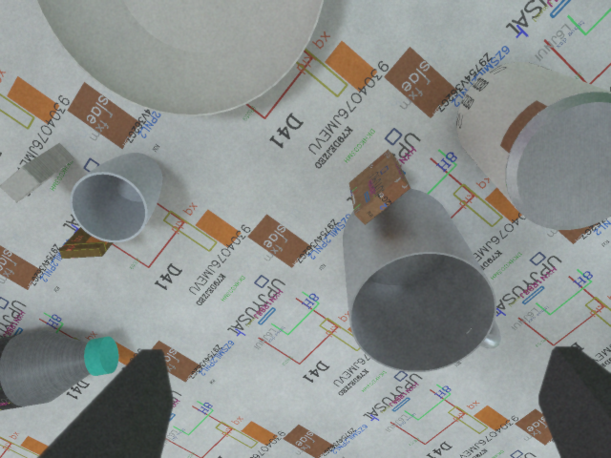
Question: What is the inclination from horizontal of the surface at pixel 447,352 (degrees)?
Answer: 90 degrees

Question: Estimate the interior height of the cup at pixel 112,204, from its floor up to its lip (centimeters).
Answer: 5.4 cm

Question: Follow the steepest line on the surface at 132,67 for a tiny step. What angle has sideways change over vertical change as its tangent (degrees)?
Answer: 37 degrees

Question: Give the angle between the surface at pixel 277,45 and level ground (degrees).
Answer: 51 degrees

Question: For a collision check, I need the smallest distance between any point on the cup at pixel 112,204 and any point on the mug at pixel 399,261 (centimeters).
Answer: 13.5 cm

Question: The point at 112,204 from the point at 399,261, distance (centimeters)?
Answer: 22.2 cm

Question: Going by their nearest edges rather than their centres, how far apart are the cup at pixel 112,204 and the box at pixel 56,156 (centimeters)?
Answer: 2.2 cm

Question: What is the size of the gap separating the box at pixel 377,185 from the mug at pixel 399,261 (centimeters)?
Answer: 0.7 cm

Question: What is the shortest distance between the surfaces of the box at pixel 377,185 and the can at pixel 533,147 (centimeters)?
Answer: 4.4 cm

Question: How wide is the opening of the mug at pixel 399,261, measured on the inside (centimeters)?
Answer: 8.6 cm

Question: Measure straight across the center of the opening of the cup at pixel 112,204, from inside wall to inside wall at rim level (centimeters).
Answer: 4.6 cm

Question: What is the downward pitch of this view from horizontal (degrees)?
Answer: 64 degrees

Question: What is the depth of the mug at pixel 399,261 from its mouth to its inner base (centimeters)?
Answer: 10.0 cm

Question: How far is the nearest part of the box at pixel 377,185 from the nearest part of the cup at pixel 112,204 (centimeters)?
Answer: 13.2 cm

